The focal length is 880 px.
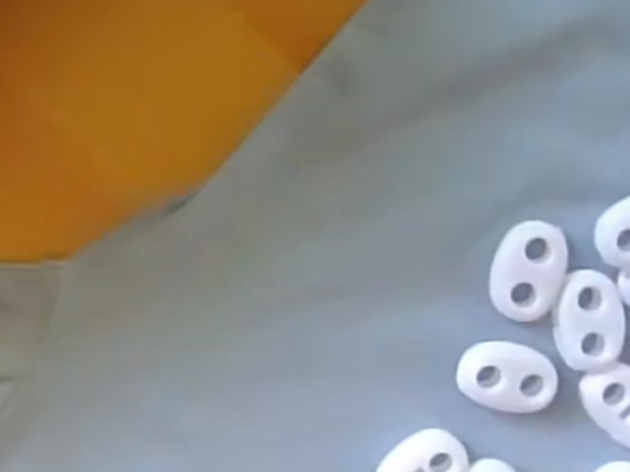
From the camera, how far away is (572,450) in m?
0.206

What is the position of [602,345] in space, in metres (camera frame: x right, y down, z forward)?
(0.063, 0.024, 0.199)

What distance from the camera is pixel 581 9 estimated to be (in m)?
0.193

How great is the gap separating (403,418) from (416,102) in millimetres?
71

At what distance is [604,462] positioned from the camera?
8.07 inches

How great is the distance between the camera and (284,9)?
7.25 inches

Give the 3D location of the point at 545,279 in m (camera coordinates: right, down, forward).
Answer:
(0.050, 0.009, 0.195)

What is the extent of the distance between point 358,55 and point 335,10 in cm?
1.1

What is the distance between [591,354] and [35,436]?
123mm

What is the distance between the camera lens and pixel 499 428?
20.6cm

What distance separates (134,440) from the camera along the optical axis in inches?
7.81

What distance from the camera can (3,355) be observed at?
18.8 centimetres

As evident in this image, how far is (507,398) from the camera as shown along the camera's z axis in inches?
7.85

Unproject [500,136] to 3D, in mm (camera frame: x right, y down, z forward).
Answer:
(41, -22, 194)

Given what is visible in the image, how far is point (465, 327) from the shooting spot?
0.654 ft

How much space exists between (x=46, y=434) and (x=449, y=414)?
89 mm
